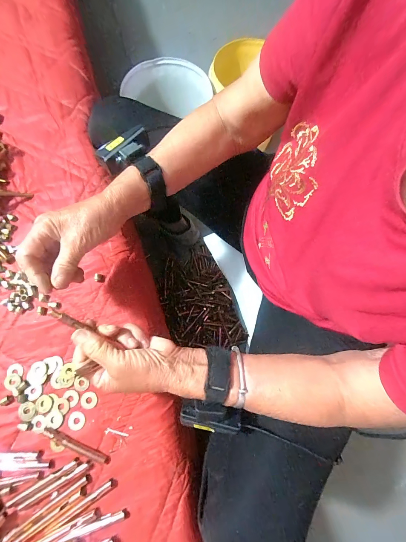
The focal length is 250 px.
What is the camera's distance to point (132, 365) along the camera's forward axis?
26.1 cm

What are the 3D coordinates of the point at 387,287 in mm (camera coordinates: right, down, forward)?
(158, 14, 220)

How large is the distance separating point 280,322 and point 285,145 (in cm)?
29.2

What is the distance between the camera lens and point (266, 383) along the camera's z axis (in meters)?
0.28

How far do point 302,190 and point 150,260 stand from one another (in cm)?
58.2

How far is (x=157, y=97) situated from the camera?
0.81m

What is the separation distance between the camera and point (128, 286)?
39.3 centimetres

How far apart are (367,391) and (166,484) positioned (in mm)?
263

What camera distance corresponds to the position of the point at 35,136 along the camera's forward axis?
43.9 cm

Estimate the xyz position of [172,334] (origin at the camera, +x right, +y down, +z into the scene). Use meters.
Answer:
(-0.090, 0.183, 0.730)

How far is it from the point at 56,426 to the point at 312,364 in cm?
33.7

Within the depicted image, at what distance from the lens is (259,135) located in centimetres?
33.9

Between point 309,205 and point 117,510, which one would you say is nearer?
point 309,205

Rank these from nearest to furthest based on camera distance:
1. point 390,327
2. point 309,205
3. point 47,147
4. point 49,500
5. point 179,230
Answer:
point 390,327
point 309,205
point 49,500
point 47,147
point 179,230

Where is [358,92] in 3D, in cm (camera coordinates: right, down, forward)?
(12.1, -14.0, 19.5)

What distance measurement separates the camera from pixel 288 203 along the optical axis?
0.29m

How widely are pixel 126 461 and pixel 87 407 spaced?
84mm

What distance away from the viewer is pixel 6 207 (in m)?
0.41

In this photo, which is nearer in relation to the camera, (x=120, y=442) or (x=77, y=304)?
(x=120, y=442)

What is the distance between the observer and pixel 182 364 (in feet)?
0.93

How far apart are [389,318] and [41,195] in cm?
50.1

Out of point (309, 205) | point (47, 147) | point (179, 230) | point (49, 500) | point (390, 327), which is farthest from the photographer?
point (179, 230)

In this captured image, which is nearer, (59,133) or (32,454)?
(32,454)
